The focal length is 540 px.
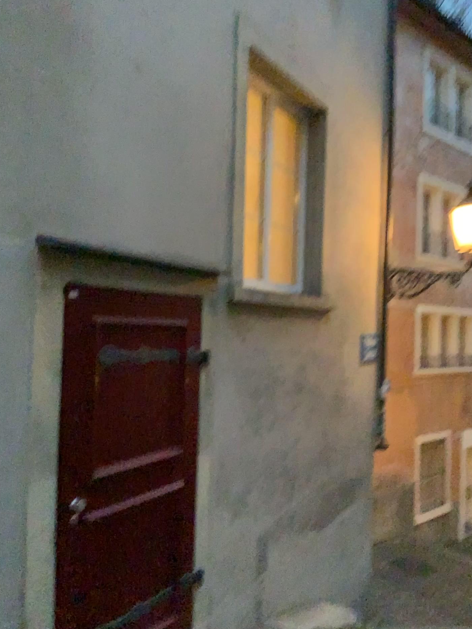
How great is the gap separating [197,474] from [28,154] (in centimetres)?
205

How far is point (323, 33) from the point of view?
4117 mm

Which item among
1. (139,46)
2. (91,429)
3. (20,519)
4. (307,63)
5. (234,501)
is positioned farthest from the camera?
(307,63)

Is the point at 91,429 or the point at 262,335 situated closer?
the point at 91,429

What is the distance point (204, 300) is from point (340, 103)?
2370 mm

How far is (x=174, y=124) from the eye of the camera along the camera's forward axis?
3.04m

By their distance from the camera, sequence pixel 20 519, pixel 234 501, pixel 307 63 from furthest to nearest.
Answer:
pixel 307 63, pixel 234 501, pixel 20 519

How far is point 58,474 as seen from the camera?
7.79 feet

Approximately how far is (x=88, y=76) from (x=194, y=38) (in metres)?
1.03

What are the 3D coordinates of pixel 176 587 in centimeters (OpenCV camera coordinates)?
(-33, 151, 297)

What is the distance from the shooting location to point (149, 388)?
9.49ft

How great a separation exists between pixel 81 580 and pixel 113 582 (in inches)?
8.9

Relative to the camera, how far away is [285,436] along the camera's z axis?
13.4ft

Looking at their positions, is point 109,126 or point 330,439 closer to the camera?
point 109,126

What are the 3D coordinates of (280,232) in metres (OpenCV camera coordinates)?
(0.38, -0.71, 4.61)

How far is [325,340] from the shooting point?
178 inches

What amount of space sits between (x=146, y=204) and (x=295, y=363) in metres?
1.92

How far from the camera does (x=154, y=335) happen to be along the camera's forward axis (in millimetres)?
2875

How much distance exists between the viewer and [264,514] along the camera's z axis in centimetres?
406

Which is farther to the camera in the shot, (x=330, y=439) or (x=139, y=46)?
(x=330, y=439)

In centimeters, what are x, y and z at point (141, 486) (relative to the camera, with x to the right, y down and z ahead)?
(-48, 87, 272)

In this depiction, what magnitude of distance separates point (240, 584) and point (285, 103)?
146 inches

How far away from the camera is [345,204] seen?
15.4 ft
